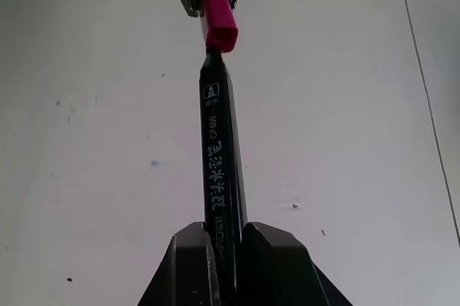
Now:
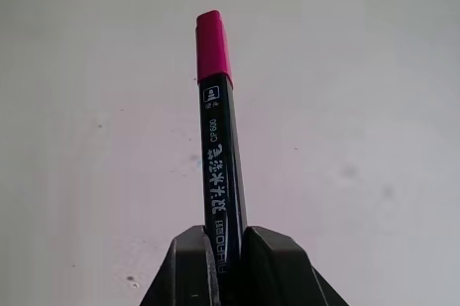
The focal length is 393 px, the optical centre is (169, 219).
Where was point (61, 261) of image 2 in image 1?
[9, 257]
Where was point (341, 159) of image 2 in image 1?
[296, 203]
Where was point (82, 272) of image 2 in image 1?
[30, 273]
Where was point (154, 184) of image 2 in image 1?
[118, 193]
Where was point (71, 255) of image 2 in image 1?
[21, 252]
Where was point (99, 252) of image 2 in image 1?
[51, 253]
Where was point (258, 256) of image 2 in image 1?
on the gripper
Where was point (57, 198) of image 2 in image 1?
[15, 188]
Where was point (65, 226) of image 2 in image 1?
[19, 220]
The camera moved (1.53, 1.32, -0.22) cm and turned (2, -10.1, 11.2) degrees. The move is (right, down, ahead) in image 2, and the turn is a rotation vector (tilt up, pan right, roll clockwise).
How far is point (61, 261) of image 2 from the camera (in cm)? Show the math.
Same point in image 1: (9, 257)
Lens distortion: small
Without the rotation = (9, 257) rotated by (-2, 10.1, -11.2) degrees = (95, 291)
Disparity in x = 95 − 61 = 34 px
Pixels from centre = 95 − 169 = -74 px
Depth = (focal length × move right − pixels from centre × move ahead) / disparity = (393 × 1.53 − (-74) × (-0.22)) / 34 = (601.29 − 16.28) / 34 = 585.01 / 34 = 17.2 cm
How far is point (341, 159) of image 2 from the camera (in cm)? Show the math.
Same point in image 1: (296, 203)
Lens distortion: small
Without the rotation = (296, 203) rotated by (-2, 10.1, -11.2) degrees = (372, 183)
Disparity in x = 372 − 341 = 31 px
Pixels from centre = 372 − 169 = 203 px
Depth = (focal length × move right − pixels from centre × move ahead) / disparity = (393 × 1.53 − 203 × (-0.22)) / 31 = (601.29 − (-44.66)) / 31 = 645.95 / 31 = 20.8 cm
